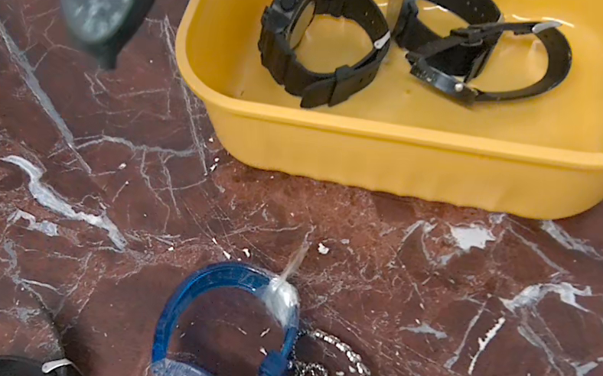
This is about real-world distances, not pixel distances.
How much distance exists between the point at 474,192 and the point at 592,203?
5.8cm

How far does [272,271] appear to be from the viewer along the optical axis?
259mm

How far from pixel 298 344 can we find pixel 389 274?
0.06 meters

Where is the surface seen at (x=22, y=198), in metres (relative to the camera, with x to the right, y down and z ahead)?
(-0.177, 0.006, 0.314)

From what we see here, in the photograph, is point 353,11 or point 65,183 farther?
point 353,11

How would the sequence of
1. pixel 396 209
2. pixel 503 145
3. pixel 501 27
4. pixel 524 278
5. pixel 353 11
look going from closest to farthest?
1. pixel 503 145
2. pixel 524 278
3. pixel 396 209
4. pixel 501 27
5. pixel 353 11

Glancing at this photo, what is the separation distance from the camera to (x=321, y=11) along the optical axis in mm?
358

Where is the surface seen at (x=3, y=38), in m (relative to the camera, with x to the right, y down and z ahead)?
(-0.229, -0.105, 0.395)

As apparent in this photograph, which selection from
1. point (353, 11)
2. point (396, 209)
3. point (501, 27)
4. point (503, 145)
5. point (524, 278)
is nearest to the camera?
point (503, 145)

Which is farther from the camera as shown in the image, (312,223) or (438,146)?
(312,223)

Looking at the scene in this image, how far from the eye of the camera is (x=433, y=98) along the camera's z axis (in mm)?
332

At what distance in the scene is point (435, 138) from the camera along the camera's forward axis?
23.9cm

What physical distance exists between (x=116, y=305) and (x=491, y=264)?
0.20 metres

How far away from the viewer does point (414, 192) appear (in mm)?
286

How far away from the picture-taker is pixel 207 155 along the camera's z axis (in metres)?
0.33

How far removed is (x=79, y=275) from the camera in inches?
11.18

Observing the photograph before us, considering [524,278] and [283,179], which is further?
[283,179]

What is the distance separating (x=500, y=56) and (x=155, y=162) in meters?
0.22

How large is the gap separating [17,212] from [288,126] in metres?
0.18

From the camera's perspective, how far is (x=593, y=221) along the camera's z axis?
0.943 ft

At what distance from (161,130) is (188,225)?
0.07 m

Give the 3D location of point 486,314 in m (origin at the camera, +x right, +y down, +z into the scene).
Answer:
(0.091, 0.060, 0.262)

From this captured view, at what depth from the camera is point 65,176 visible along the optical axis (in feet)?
1.06
